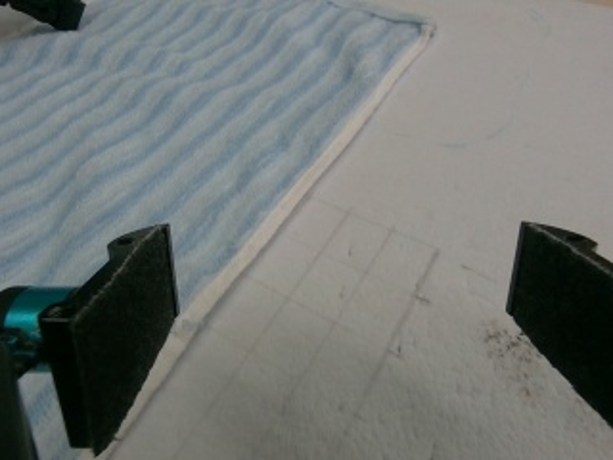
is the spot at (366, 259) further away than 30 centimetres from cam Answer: nope
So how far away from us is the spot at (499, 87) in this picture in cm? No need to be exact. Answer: about 23 centimetres
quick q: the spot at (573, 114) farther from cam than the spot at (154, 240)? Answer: yep
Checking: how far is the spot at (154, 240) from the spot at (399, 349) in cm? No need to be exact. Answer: about 9 centimetres
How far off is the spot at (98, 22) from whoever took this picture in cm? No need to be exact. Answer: about 31 centimetres
